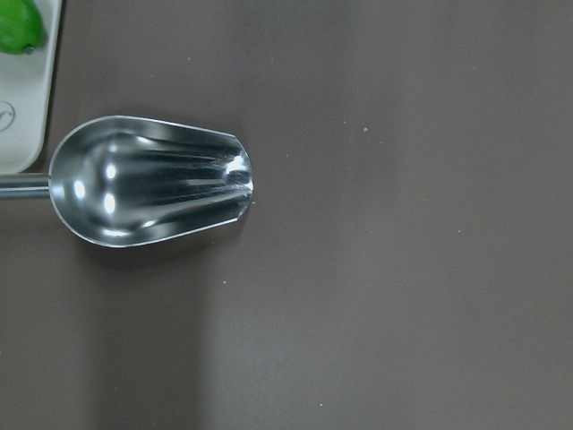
By my estimate, the spot at pixel (x=204, y=81) is thirty-five centimetres from the camera.
The z-distance from the camera to the spot at pixel (x=449, y=40) is thirty-six centimetres.
Measured point to point, the spot at pixel (x=115, y=303) and the spot at pixel (x=325, y=206) are nineteen centimetres apart.
The spot at pixel (x=53, y=325) appears at a camera distance of thirty-four centimetres.
Measured from the camera, the spot at pixel (x=325, y=206) is thirty-five centimetres away.
Relative to the camera, the spot at pixel (x=115, y=303) sits at a depth of thirty-five centimetres.
